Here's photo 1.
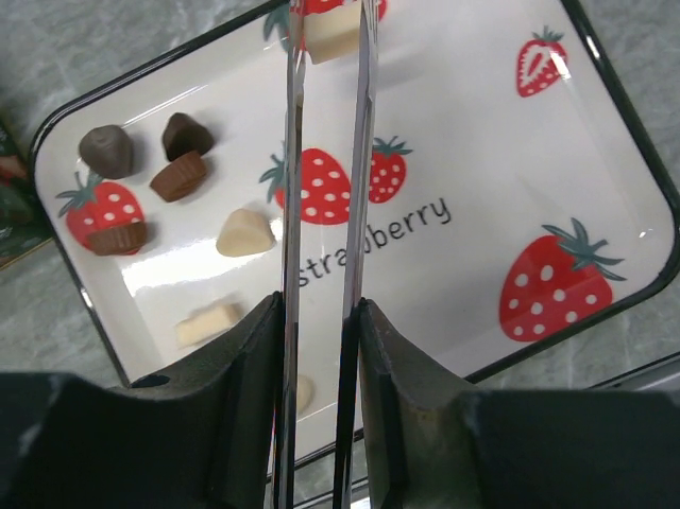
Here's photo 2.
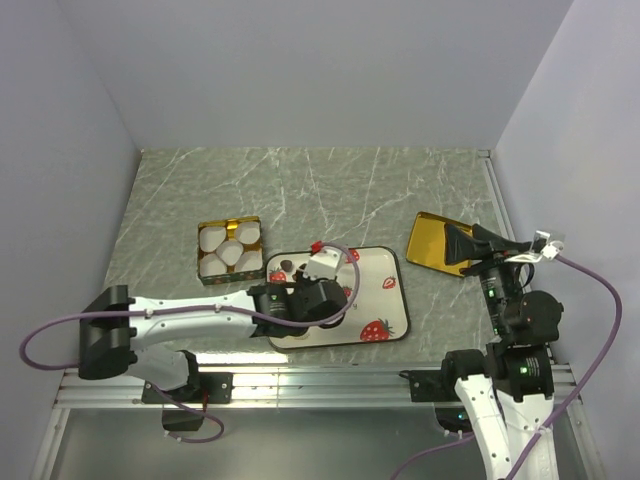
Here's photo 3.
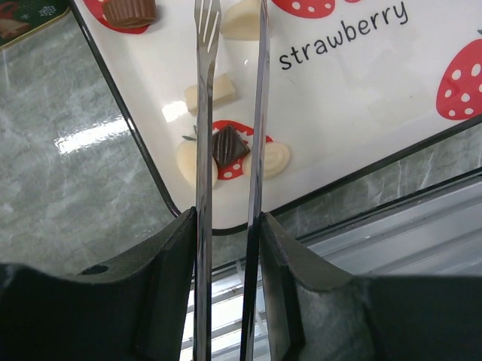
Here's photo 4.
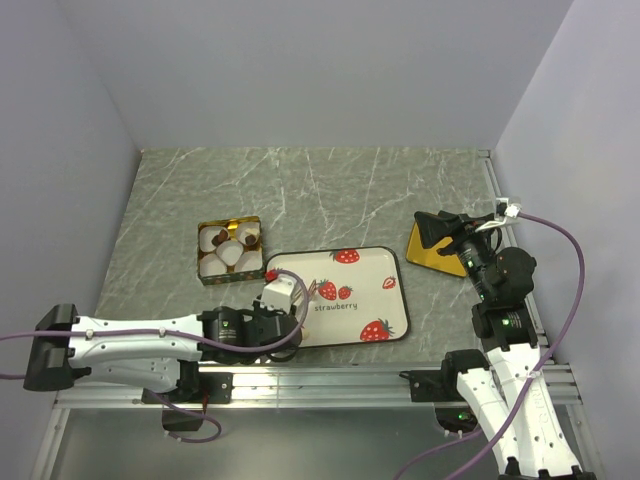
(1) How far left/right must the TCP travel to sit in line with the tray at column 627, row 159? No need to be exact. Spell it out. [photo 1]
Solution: right by one hundred eighty-four millimetres
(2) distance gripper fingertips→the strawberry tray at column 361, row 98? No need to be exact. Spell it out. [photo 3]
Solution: one hundred fifty-seven millimetres
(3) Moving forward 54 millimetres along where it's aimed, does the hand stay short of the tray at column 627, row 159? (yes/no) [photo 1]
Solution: yes
